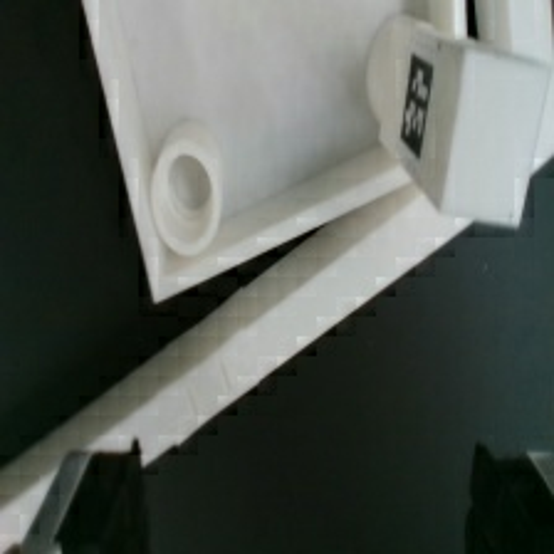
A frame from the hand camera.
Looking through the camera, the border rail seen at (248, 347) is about 212 millimeters away.
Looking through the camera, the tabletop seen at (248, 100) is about 208 millimeters away.
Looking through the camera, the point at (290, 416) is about 259 millimeters away.
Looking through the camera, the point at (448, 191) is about 133 millimeters away.
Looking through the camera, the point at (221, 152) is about 212 millimeters away.
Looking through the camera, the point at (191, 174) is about 209 millimeters away.
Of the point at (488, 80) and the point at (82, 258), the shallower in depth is the point at (488, 80).
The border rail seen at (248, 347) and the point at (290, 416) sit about 61 millimeters from each other.
